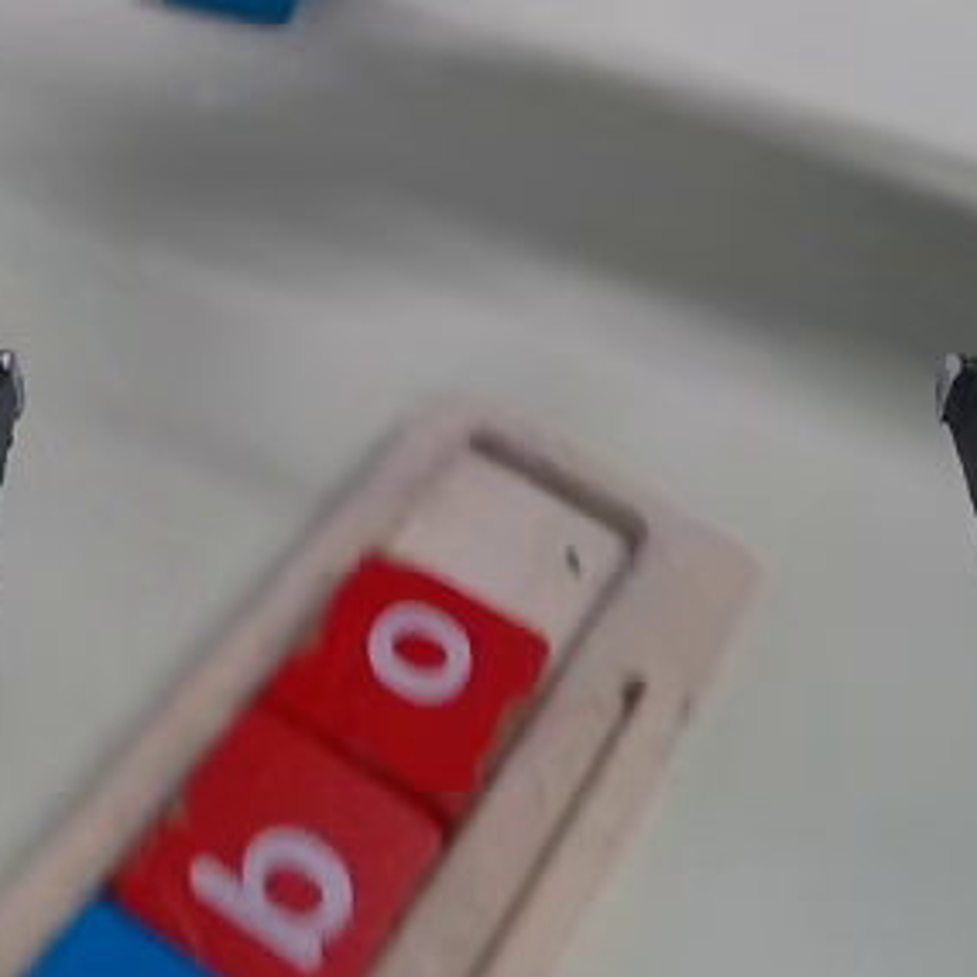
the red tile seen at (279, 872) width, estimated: 31 millimetres
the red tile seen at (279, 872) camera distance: 166 millimetres
